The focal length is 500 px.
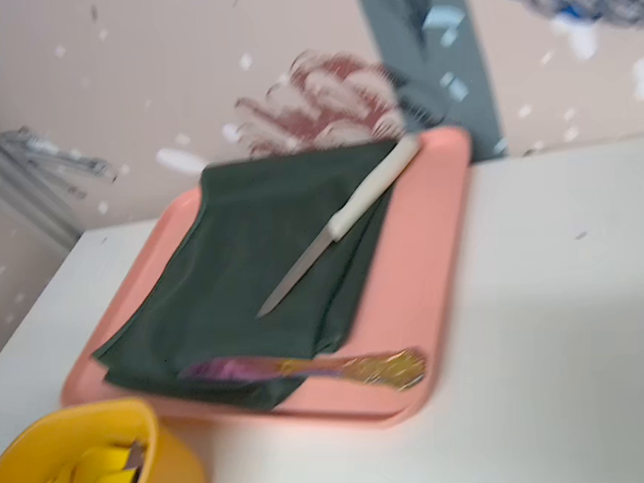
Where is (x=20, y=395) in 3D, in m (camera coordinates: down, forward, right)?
(0.152, 0.540, -0.307)

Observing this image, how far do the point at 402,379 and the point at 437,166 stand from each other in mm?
196

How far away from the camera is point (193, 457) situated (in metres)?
0.336

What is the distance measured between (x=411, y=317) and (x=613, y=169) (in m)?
0.180

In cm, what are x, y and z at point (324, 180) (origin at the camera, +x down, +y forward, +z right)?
(-5.4, 49.6, 0.6)

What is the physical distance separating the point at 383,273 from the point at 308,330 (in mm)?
71

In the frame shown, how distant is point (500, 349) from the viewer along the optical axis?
0.301 meters

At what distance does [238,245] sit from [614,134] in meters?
0.349

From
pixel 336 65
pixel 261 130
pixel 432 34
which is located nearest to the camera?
pixel 432 34

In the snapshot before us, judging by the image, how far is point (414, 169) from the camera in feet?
1.470

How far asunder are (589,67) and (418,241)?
183 millimetres

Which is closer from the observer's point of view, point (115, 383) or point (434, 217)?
point (434, 217)

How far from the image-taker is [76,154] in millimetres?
660

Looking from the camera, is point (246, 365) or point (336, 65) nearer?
point (246, 365)

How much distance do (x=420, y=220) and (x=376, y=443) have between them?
0.175 metres

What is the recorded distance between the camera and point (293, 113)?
1.666ft

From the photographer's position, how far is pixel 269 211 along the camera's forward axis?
0.512m

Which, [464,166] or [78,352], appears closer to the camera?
[464,166]

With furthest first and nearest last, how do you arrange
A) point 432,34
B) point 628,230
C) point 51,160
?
point 51,160, point 432,34, point 628,230

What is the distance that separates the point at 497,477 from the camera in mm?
251

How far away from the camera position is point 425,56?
42.4 cm

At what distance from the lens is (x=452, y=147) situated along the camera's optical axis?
44.0cm

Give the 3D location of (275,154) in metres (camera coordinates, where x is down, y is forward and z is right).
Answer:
(-0.084, 0.548, -0.045)
